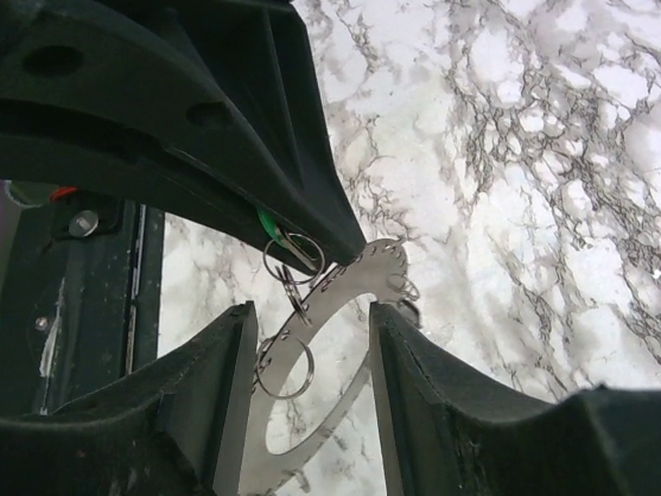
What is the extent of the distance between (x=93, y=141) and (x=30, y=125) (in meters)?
0.012

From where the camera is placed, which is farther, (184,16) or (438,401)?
(184,16)

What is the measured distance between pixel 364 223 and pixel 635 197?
226mm

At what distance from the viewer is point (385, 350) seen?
113mm

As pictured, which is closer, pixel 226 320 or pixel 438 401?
pixel 438 401

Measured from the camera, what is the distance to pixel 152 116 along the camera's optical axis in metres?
0.091

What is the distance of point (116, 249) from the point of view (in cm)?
43.7

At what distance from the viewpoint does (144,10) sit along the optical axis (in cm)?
8.9

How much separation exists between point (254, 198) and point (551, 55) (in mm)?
467

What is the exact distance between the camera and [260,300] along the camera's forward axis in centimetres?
39.0

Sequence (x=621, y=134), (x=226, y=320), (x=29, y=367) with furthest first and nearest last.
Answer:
1. (x=621, y=134)
2. (x=29, y=367)
3. (x=226, y=320)

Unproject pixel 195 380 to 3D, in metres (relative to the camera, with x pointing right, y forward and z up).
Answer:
(-0.025, 0.086, -0.025)

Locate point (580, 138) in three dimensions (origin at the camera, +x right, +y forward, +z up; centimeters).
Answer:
(22.7, 42.0, 9.9)

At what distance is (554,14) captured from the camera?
19.80 inches

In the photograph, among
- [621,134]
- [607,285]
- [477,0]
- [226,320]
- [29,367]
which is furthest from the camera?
[477,0]

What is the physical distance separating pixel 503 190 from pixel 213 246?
0.863 ft

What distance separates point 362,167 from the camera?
440 millimetres

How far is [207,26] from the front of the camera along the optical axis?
11.1cm

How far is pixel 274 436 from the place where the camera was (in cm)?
33.5

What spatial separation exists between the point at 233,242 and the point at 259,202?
0.304m

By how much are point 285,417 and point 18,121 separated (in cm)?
29.7

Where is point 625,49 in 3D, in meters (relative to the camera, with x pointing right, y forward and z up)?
(0.296, 0.464, 0.199)

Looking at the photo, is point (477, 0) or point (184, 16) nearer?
point (184, 16)
